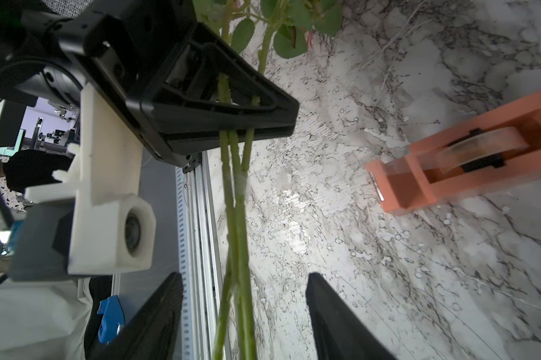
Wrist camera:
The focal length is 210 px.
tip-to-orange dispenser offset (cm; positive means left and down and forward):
-17, -3, 7
